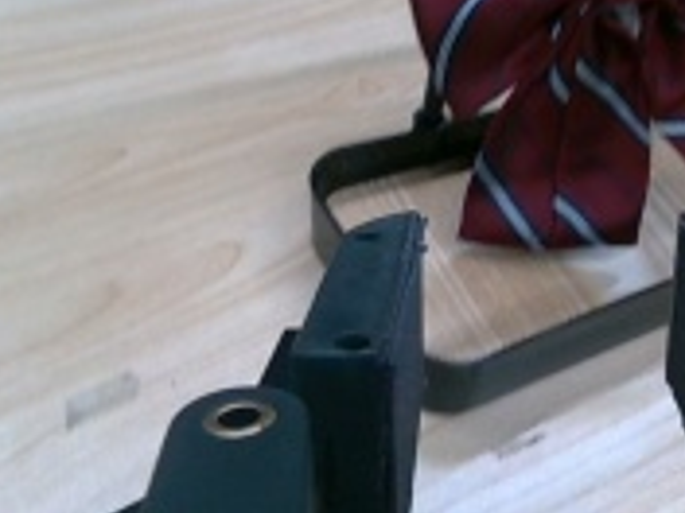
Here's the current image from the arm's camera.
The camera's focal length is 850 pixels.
In the real scene, the surface at (430,507) and the surface at (286,468) are separated by 19 centimetres, point to point.
The depth at the surface at (286,468) is 6 centimetres.
Relative to the camera, the surface at (468,239) sits at a depth of 29 centimetres.
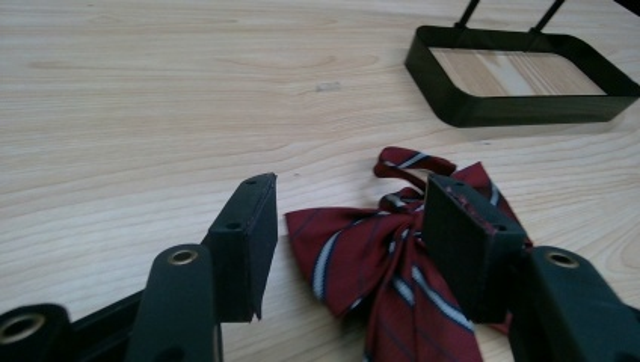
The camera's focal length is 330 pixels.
In the real scene, the surface at (313,189) and the surface at (524,61) are separated by 27 centimetres, point to point.
The depth at the surface at (524,61) is 33 centimetres.
Relative to the camera, the surface at (373,134) sits at a depth of 24 centimetres.
